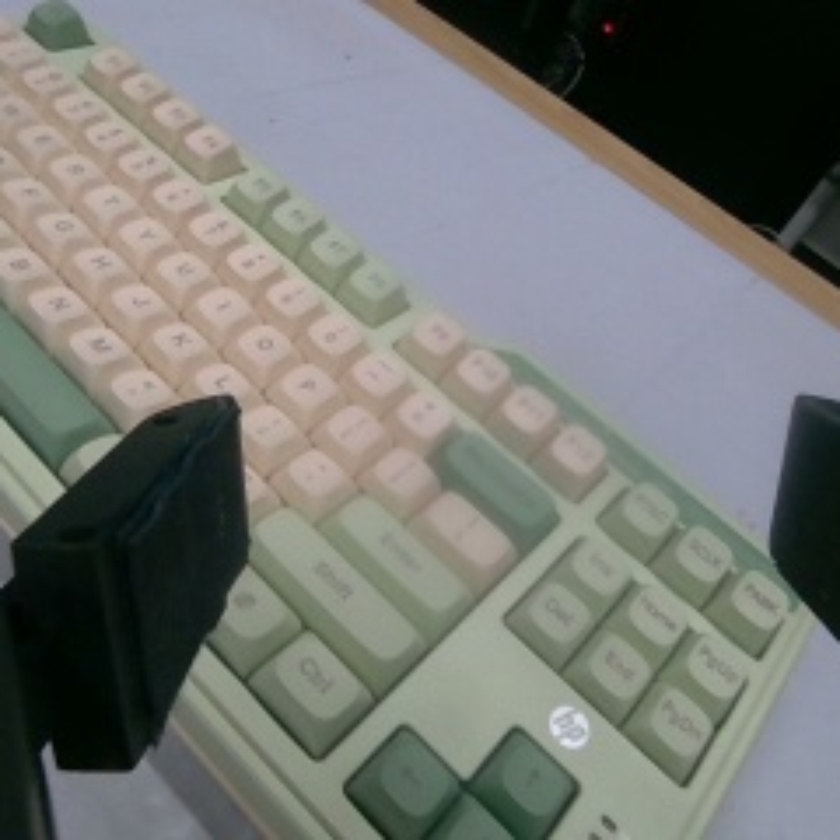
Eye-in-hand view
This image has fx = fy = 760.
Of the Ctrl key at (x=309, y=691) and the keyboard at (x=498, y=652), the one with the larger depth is the keyboard.
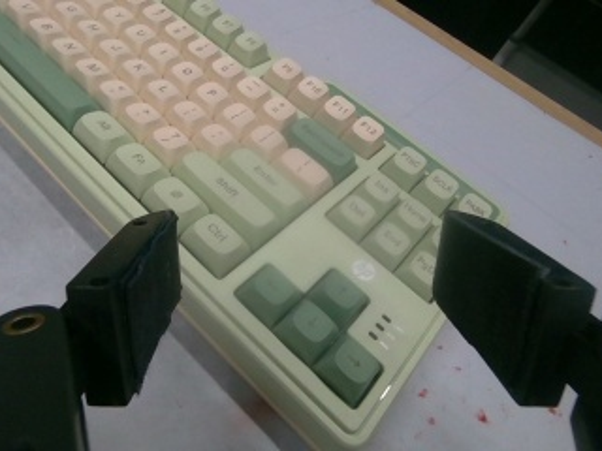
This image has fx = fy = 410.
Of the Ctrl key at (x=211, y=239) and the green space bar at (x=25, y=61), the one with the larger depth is the green space bar.
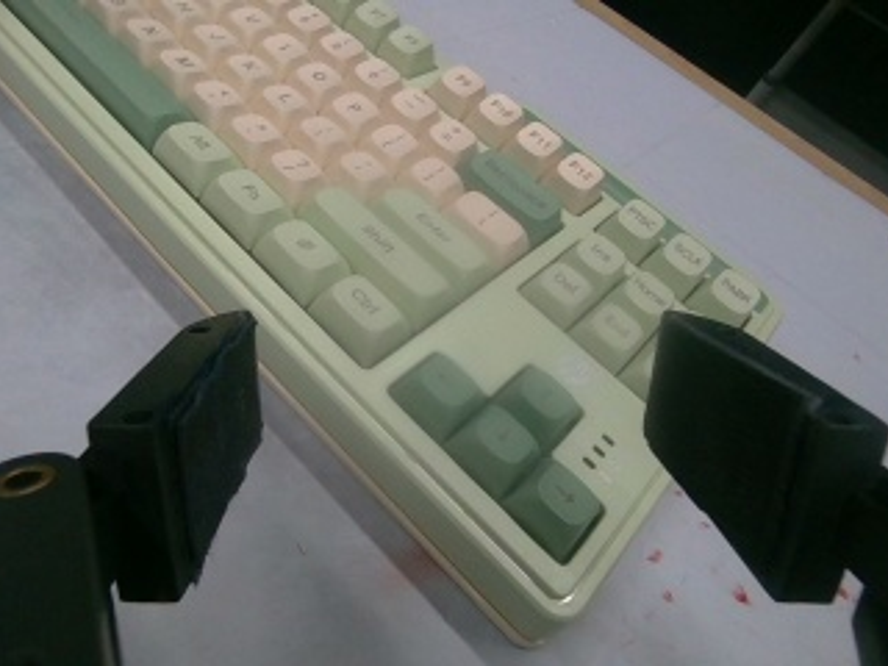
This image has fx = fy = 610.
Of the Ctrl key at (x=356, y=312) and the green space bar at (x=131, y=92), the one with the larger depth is the green space bar.
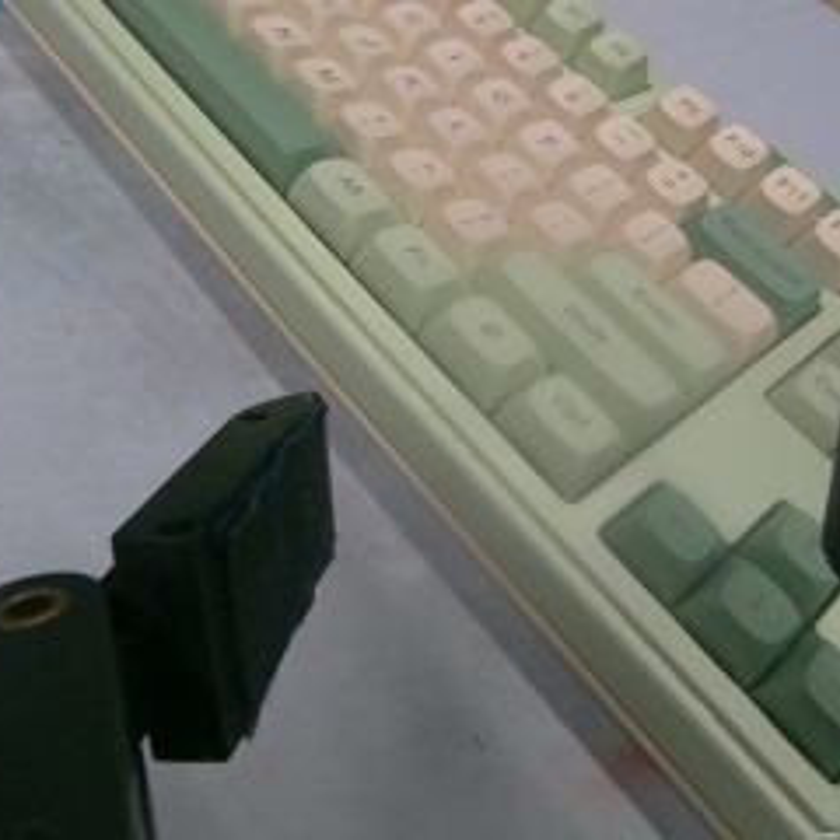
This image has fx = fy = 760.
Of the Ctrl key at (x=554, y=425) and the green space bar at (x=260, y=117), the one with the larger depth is the green space bar.
